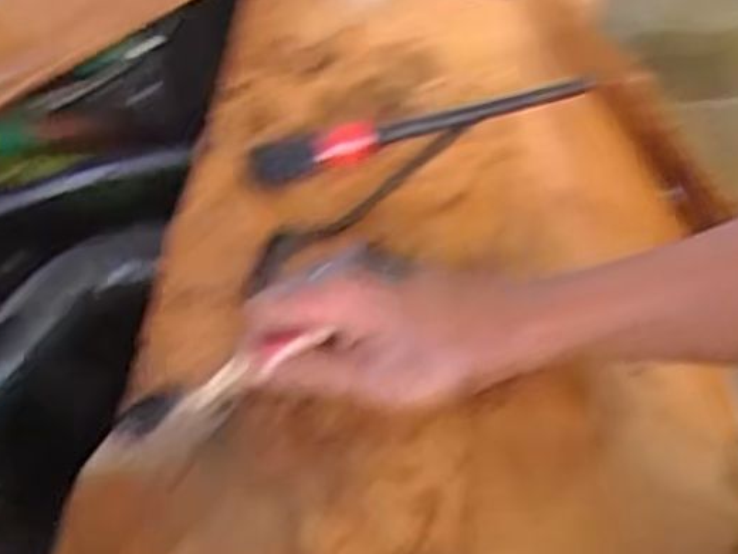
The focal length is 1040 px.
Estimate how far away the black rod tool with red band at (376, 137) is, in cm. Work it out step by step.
Edges: (251, 180), (582, 80)
Actual size ~ 21.6 cm
Size in pixels = sqrt((582 - 251)**2 + (180 - 80)**2) = 346 px
Depth = focal length * actual size / size in pixels = 1040 * 21.6 / 346 = 64.9 cm
